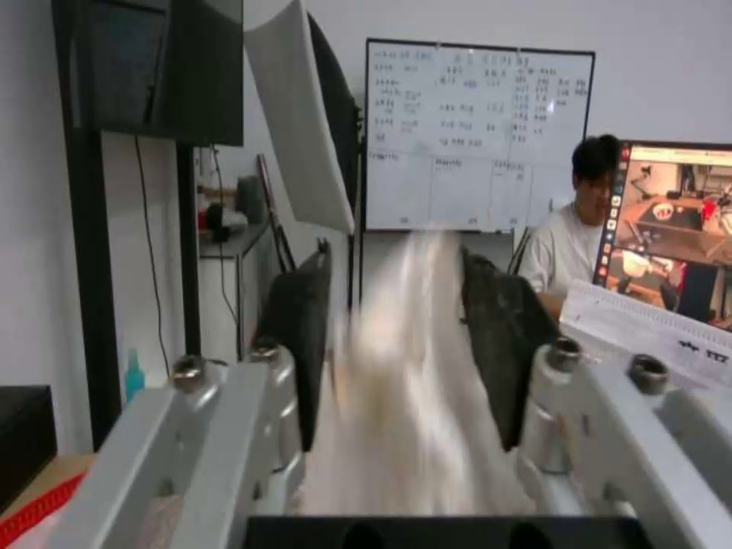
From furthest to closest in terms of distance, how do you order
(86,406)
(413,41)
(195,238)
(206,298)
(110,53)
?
1. (413,41)
2. (206,298)
3. (195,238)
4. (86,406)
5. (110,53)

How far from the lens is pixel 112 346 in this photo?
0.759 metres

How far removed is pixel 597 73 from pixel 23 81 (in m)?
3.226

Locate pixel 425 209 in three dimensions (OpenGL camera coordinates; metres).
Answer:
(0.422, 0.367, -2.742)

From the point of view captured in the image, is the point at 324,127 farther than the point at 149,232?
Yes

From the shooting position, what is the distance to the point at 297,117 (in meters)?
1.569

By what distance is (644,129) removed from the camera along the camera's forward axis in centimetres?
281.3

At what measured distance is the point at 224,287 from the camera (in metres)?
1.735

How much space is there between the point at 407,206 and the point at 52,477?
7.759ft

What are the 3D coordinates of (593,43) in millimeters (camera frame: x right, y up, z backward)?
(1644, 1273, -2700)

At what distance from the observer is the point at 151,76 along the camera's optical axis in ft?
2.587

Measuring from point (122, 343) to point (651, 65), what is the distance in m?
3.527

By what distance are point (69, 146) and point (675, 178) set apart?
1375 millimetres

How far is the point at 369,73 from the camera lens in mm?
2483

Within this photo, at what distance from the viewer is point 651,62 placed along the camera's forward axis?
108.09 inches

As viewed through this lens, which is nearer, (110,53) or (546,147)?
(110,53)

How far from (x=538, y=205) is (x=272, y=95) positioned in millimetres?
2127

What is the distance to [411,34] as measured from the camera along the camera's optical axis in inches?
103.16

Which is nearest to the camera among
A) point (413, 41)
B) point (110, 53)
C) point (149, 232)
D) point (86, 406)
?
point (110, 53)

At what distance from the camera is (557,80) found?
8.757ft

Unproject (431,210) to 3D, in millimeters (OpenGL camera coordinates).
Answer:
(462, 363, -2747)

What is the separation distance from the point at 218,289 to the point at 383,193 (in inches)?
53.58

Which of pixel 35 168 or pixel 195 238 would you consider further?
pixel 195 238
